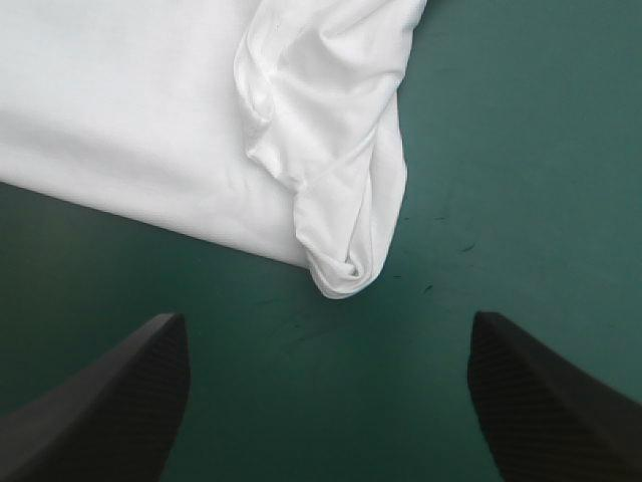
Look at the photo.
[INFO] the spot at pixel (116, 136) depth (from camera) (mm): 292
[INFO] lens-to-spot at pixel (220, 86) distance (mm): 294
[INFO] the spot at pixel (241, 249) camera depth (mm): 288
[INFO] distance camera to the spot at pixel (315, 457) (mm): 284
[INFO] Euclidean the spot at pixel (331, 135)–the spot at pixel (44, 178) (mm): 173
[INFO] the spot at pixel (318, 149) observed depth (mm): 271
